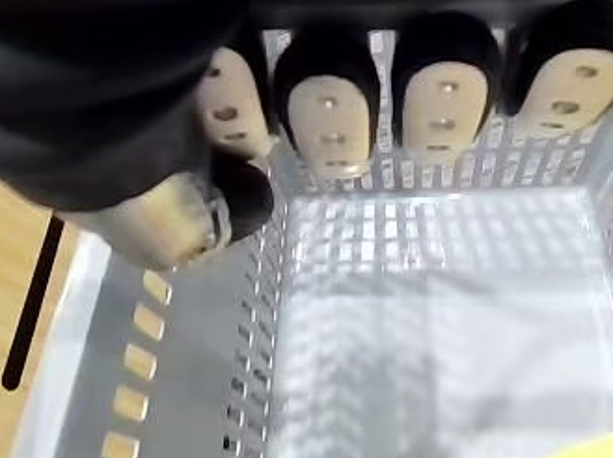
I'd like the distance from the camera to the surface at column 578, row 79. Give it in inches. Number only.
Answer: 3
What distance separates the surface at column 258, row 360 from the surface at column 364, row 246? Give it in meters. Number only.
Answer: 0.11
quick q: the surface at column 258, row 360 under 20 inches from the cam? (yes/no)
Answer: yes
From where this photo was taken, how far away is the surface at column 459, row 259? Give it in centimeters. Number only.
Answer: 38
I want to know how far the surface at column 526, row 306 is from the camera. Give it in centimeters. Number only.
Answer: 35
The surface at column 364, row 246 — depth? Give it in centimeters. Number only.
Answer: 39
